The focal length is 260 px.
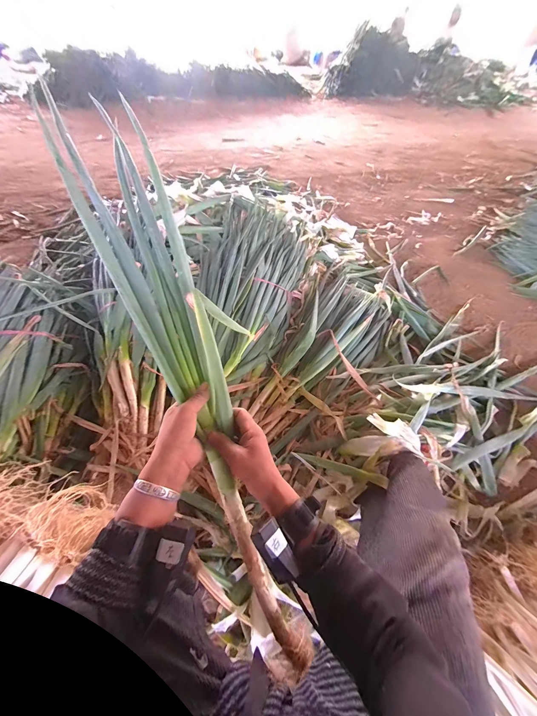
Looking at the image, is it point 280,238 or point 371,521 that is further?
point 280,238

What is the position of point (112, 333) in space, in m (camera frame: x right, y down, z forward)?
(-0.559, -0.088, 0.933)

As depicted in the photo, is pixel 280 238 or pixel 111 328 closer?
pixel 111 328

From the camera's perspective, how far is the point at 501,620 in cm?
55.6

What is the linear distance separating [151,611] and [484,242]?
231.3 cm

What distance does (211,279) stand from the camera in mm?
1056

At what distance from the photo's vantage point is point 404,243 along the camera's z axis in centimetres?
167.4

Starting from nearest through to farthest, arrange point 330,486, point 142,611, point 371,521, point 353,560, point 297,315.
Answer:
point 142,611 → point 353,560 → point 371,521 → point 330,486 → point 297,315

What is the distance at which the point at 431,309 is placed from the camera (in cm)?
129.1

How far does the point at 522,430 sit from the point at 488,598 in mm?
617

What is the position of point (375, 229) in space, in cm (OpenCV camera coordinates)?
(72.7, -86.8, 176.4)

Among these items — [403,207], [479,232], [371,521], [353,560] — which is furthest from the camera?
[403,207]

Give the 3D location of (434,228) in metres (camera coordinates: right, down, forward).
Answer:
(1.141, -0.887, 1.791)

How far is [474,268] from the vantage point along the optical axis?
153.2 cm

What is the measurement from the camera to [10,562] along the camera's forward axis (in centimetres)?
41.1

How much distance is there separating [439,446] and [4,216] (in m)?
2.831

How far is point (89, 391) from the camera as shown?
0.930 metres

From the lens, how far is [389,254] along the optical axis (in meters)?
1.594

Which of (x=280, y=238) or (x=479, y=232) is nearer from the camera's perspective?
(x=280, y=238)

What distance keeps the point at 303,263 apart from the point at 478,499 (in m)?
1.099

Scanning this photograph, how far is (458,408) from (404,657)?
0.877m

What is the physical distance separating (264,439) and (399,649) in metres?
0.253

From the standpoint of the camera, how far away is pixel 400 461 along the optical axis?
0.728 meters
